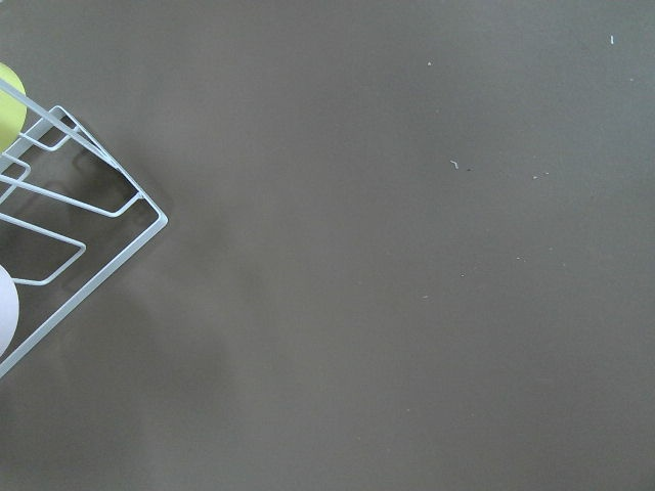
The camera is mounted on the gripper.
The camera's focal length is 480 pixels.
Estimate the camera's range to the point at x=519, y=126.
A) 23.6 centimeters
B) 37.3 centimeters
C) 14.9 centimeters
B

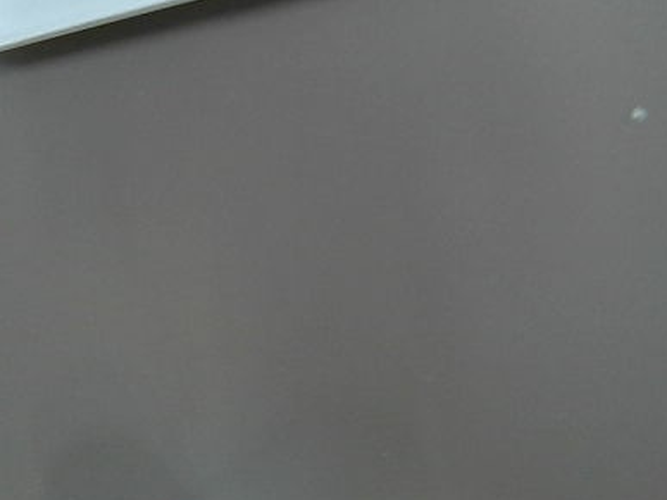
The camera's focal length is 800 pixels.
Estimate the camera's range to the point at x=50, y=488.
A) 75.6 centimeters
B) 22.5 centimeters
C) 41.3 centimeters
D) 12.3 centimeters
C

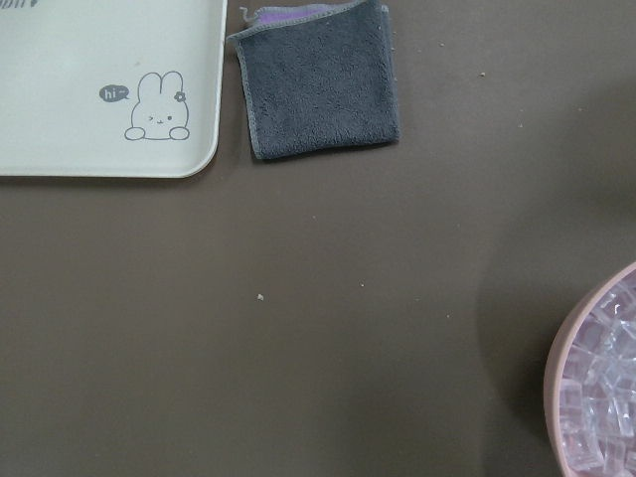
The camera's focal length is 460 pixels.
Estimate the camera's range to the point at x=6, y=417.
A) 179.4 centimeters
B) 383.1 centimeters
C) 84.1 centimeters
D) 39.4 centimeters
D

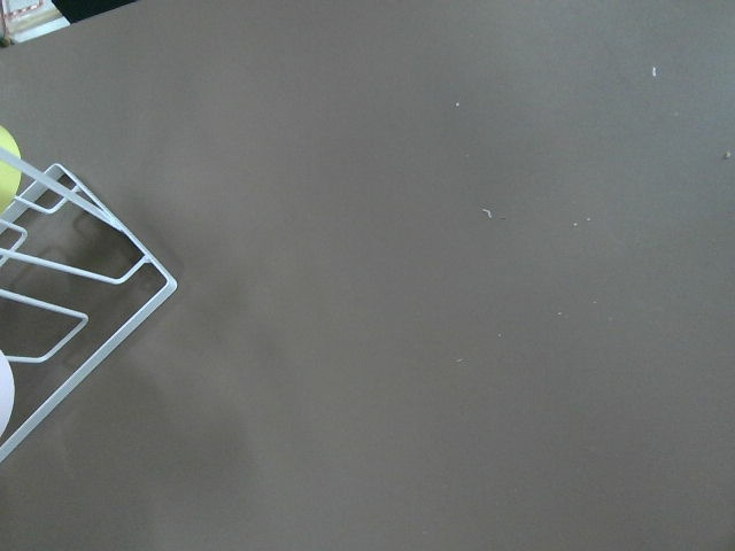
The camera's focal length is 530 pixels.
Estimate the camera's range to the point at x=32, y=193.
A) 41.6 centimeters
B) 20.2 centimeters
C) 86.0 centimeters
A

